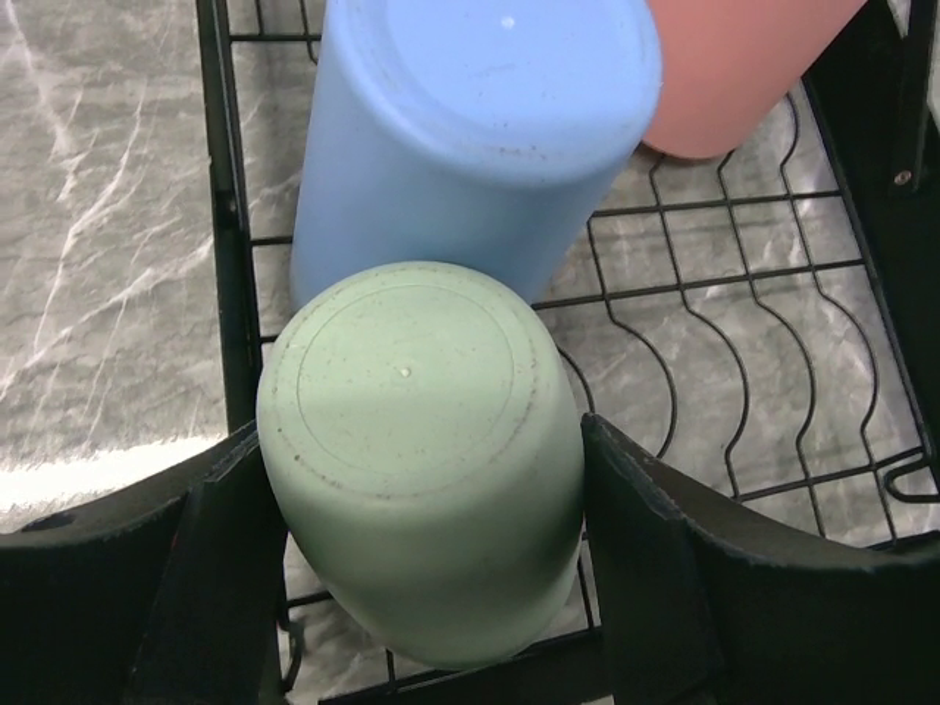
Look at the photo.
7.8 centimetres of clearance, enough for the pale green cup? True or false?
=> True
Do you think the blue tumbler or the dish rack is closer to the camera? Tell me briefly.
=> That would be the blue tumbler.
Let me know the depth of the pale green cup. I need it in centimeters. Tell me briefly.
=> It's 9.9 centimetres away.
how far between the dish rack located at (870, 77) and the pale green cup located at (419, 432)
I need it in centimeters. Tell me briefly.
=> The distance is about 28.2 centimetres.
